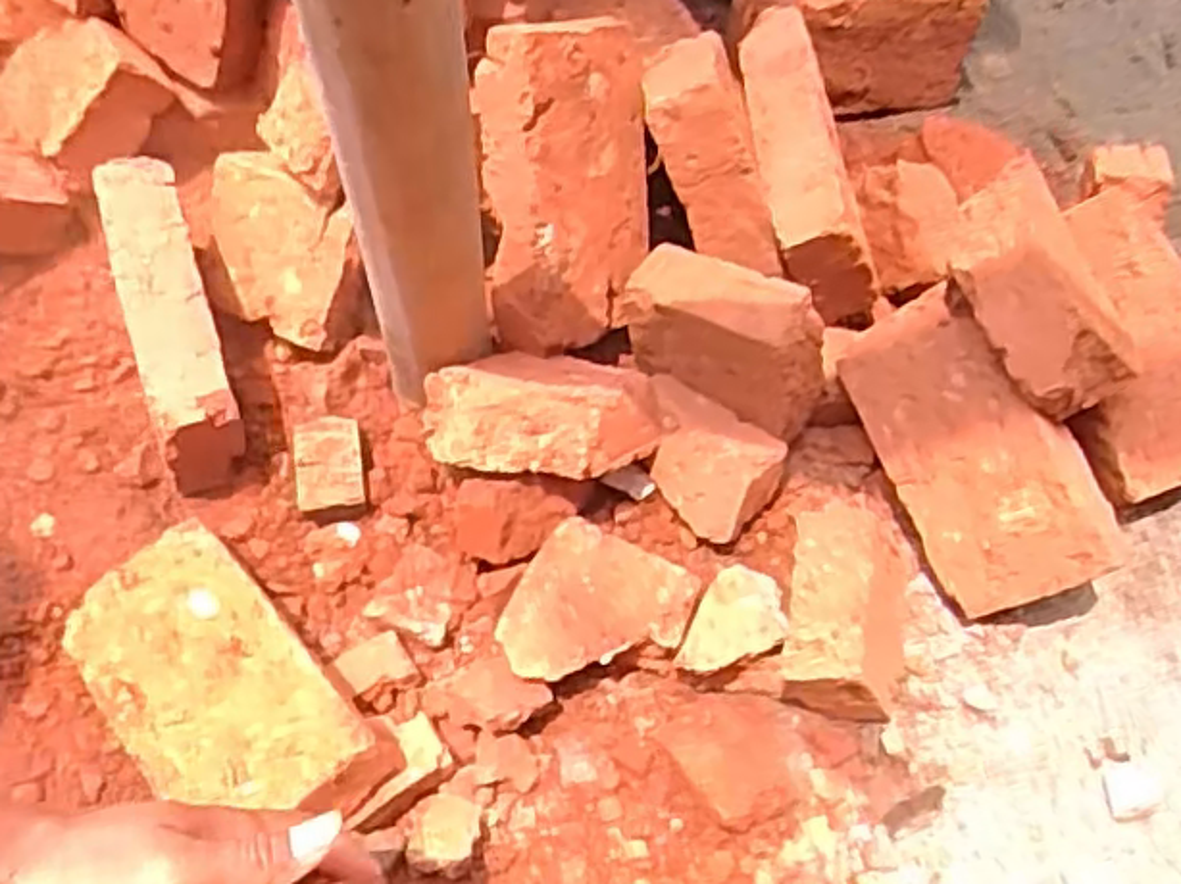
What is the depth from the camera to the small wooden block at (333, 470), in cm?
69.4
